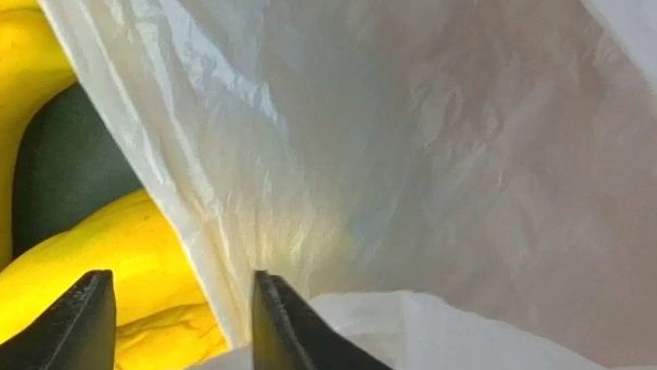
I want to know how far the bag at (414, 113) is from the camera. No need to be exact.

Approx. 23 cm.

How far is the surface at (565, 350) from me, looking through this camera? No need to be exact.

Approx. 23 cm.

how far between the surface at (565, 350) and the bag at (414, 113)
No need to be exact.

Approx. 8 cm.

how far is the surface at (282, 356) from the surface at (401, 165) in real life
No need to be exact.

Approx. 13 cm.

